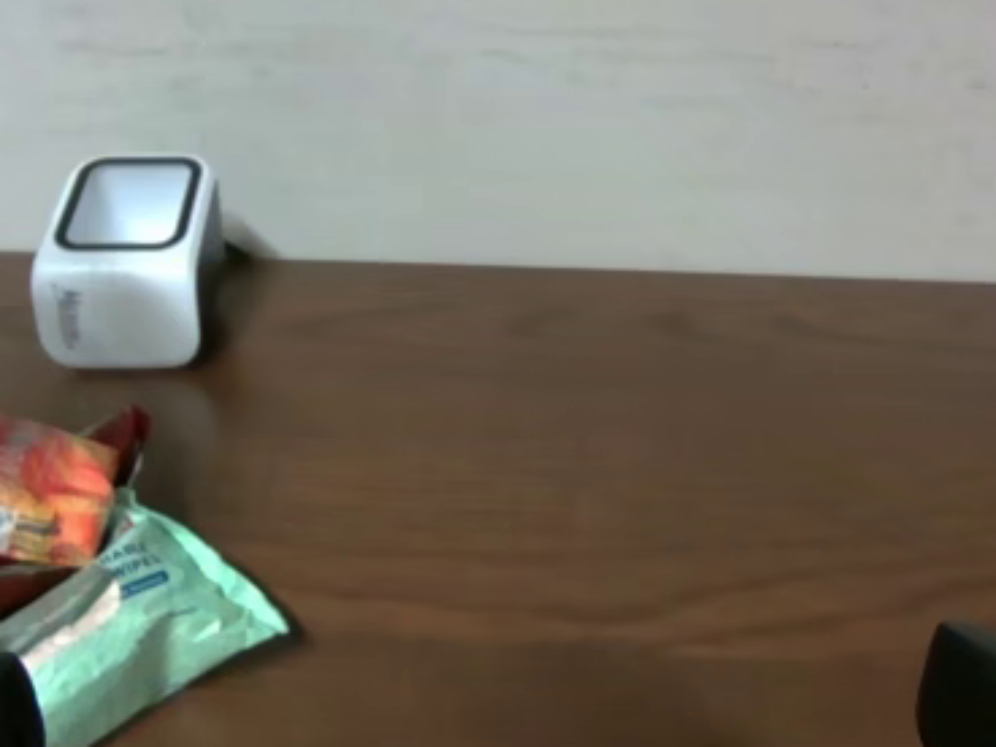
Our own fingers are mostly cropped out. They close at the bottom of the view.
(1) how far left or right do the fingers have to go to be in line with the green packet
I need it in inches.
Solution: left by 3.8
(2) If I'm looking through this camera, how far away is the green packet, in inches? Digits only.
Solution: 10.8
